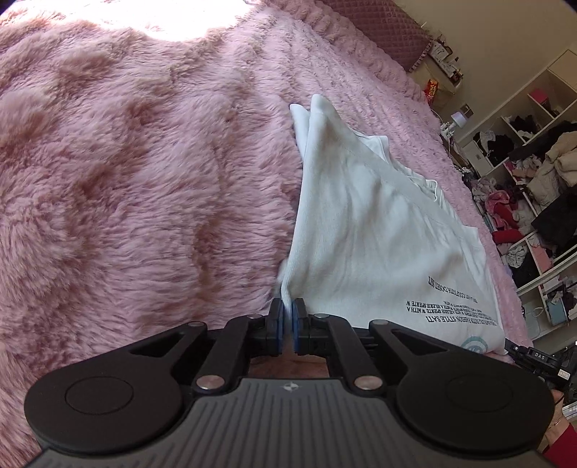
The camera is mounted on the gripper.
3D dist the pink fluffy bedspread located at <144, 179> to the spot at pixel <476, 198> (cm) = 265.1
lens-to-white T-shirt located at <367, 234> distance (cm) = 22.8
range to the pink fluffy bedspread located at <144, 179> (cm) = 13.5
